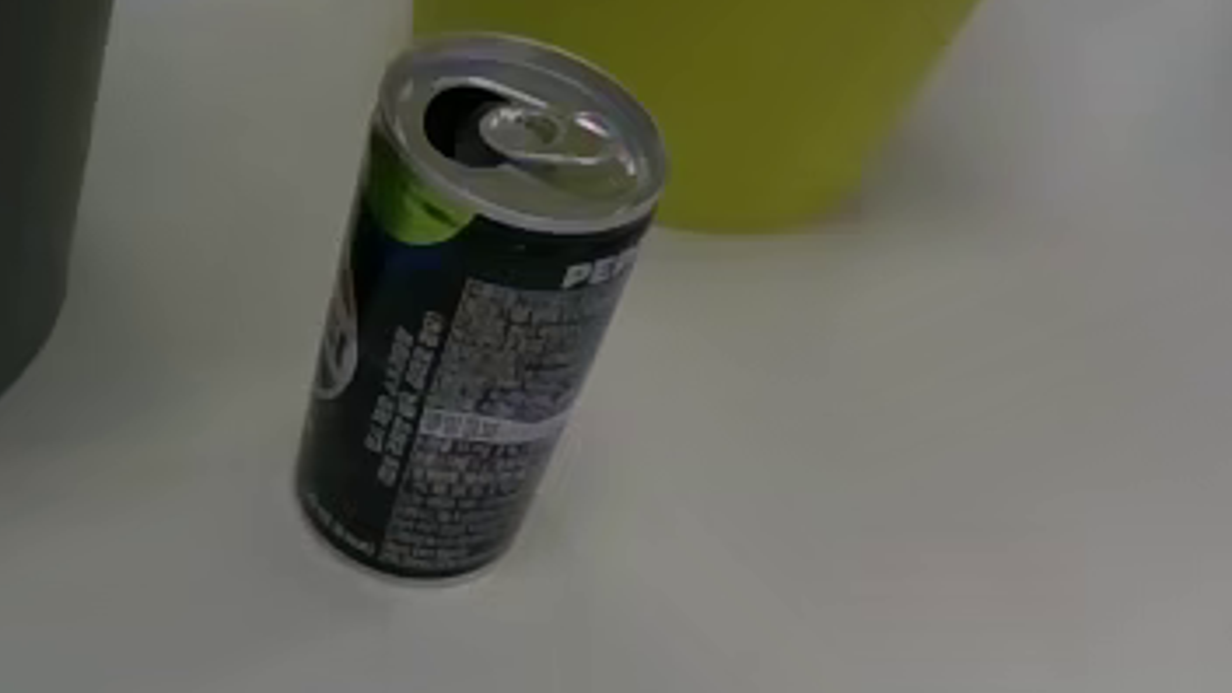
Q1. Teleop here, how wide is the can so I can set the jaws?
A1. 5.0 cm

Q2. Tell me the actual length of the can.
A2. 11.1 cm

